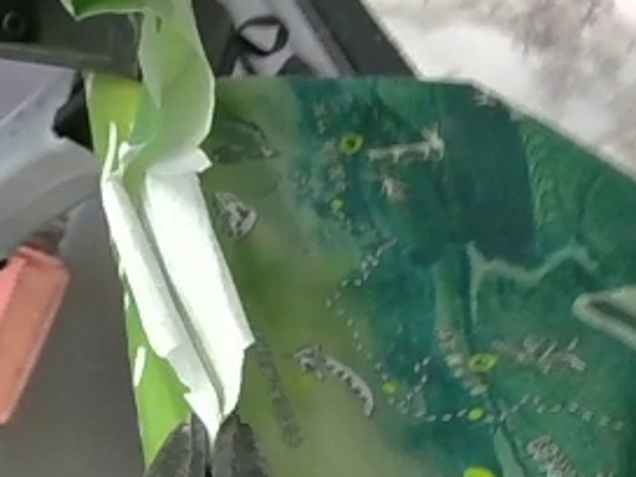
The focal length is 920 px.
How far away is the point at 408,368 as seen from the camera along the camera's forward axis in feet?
0.611

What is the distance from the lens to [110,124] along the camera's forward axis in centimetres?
21.3

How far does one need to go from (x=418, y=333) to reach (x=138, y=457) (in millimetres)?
381

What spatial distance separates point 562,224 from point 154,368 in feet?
0.362

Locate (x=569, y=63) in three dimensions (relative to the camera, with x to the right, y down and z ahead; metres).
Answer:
(0.102, -0.071, 0.389)

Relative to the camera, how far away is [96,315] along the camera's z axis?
2.173 ft

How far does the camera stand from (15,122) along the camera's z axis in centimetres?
51.0

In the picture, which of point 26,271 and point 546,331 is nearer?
point 546,331

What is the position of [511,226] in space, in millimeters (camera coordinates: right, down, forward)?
(44, -2, 214)

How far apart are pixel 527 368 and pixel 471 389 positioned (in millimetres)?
14

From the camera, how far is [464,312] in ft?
0.644

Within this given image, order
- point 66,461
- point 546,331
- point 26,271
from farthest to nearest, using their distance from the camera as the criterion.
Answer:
point 26,271 > point 66,461 > point 546,331

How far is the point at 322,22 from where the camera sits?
580 mm

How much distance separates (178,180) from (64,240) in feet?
2.133

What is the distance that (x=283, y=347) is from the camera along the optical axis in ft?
0.597

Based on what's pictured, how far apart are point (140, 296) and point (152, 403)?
0.018 metres

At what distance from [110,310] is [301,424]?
49.7cm

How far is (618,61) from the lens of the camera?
36.9 centimetres

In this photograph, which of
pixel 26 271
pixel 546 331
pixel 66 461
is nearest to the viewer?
pixel 546 331

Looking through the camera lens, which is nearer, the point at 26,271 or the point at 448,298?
the point at 448,298

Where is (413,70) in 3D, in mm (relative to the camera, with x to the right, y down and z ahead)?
(47, -84, 477)

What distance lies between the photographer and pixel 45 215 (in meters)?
0.547

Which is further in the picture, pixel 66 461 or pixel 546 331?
pixel 66 461
